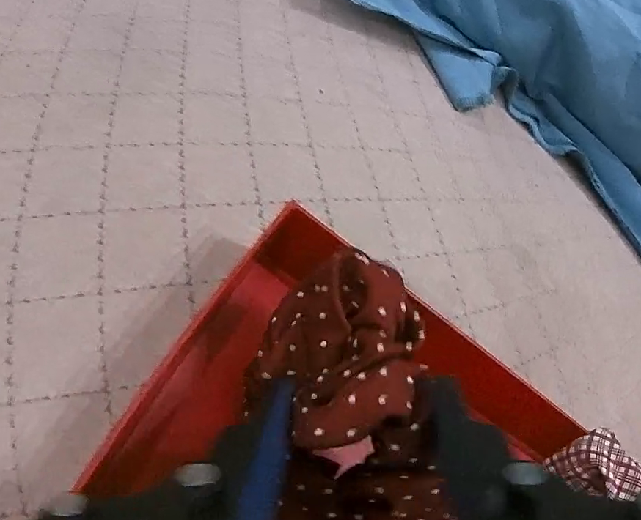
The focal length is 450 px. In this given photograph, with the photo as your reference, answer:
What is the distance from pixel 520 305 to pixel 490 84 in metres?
0.193

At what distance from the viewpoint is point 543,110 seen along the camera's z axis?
395 mm

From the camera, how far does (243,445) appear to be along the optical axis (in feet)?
0.288

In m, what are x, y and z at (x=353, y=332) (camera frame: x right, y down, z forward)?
(0.009, 0.019, 0.117)

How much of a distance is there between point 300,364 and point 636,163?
43.0 cm

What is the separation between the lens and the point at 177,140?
7.78 inches

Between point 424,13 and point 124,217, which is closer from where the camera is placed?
point 124,217

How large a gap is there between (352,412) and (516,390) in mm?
103

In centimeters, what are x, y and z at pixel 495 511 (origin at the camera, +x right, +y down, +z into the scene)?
(3.0, 4.5, 6.7)

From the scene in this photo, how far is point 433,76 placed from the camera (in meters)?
0.334

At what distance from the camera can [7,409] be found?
4.46 inches

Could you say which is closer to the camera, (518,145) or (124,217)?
(124,217)

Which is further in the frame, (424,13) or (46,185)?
(424,13)

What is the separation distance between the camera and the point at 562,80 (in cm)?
35.8

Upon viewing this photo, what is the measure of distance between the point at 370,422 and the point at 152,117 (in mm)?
170

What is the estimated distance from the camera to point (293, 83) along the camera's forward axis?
0.254 metres

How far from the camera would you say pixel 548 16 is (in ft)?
1.068

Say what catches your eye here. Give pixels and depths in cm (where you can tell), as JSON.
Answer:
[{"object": "dark red polka-dot scrunchie", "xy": [359, 365], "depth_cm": 11.1}, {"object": "blue cloth", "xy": [623, 58], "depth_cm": 31.6}, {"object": "red tray", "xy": [191, 357]}]
